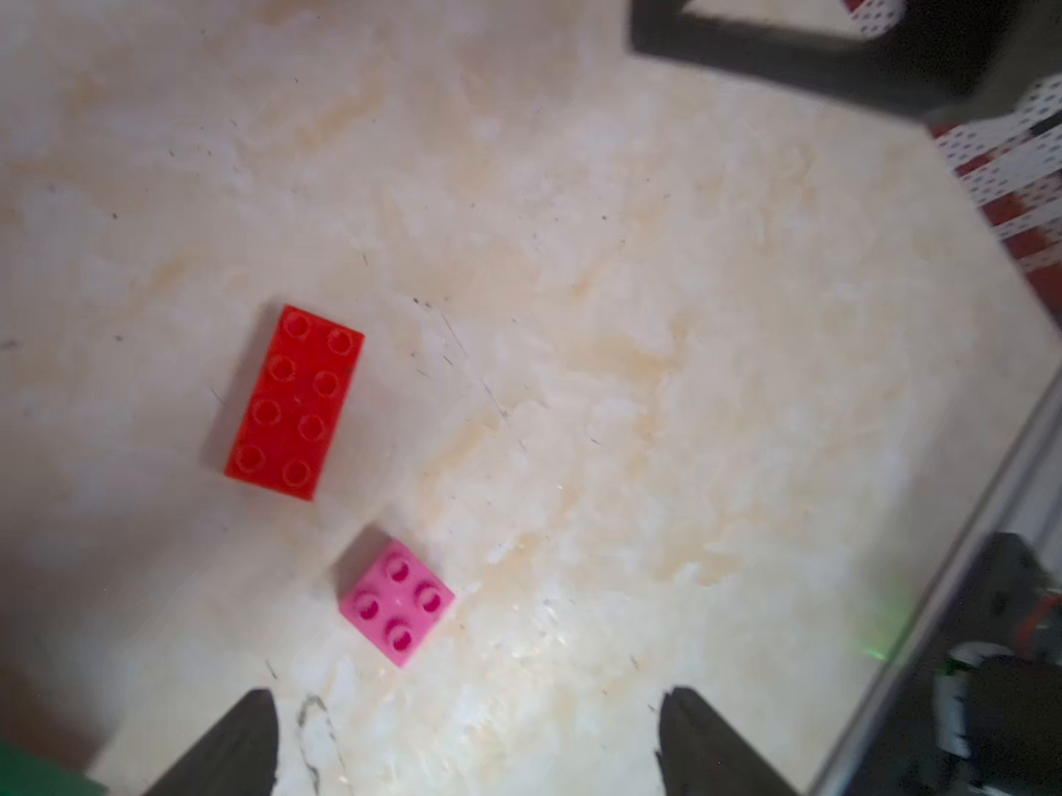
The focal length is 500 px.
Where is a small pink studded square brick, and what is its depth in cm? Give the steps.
Position in the image: (398, 600)
Endpoints: (363, 570), (429, 633)
Size in pixels = √((429 − 363)² + (633 − 570)²) = 91 px
Physical size ≈ 3.3 cm
Distance = focal length × physical size ÷ size in pixels = 500 × 3.3 ÷ 91 = 18.1 cm
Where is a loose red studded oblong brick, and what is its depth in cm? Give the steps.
Position in the image: (294, 403)
Endpoints: (266, 488), (323, 318)
Size in pixels = √((323 − 266)² + (488 − 318)²) = 179 px
Physical size ≈ 6.4 cm
Distance = focal length × physical size ÷ size in pixels = 500 × 6.4 ÷ 179 = 17.9 cm
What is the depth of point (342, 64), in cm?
22.7
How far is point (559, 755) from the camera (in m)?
0.21
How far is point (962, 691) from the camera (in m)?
0.25
